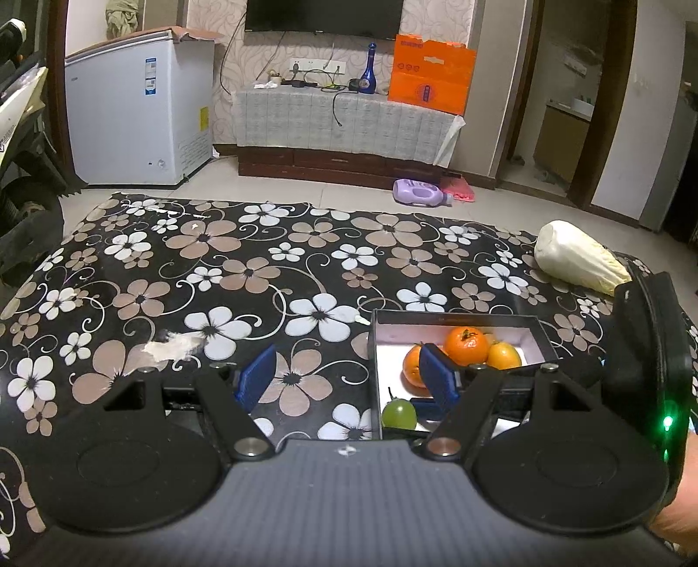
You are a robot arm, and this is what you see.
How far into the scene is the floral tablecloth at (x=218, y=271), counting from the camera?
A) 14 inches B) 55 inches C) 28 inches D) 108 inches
A
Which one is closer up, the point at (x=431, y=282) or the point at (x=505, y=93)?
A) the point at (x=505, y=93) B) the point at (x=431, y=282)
B
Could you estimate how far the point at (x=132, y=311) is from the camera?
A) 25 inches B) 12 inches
B
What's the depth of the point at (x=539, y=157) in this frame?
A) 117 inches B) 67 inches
A
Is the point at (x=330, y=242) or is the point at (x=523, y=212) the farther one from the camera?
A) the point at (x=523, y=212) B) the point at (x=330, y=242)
A
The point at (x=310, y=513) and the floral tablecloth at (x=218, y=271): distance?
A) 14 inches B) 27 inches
A
